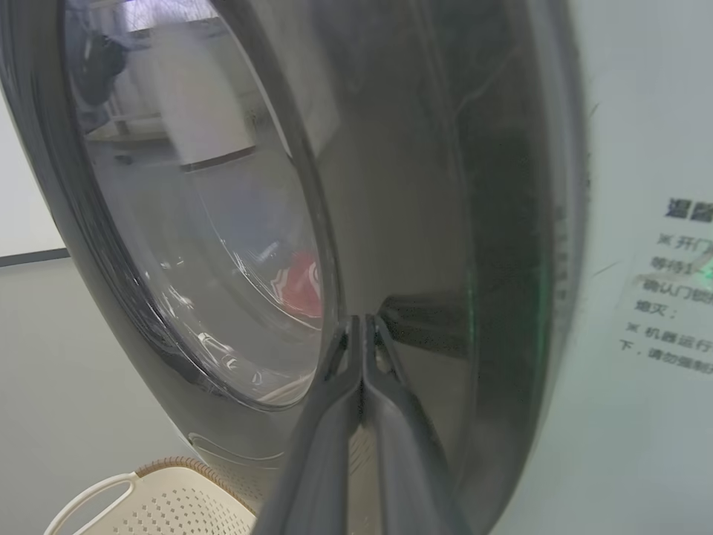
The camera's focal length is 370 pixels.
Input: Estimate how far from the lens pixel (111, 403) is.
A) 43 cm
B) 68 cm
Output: B) 68 cm
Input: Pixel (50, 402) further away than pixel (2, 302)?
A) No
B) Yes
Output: A) No
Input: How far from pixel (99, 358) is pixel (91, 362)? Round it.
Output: 2 cm
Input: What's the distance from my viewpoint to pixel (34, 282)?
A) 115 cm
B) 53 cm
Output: A) 115 cm
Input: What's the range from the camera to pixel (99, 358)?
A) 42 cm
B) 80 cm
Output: B) 80 cm
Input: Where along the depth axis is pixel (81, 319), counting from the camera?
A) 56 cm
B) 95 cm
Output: B) 95 cm
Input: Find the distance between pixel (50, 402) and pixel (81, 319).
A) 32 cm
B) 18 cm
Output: A) 32 cm
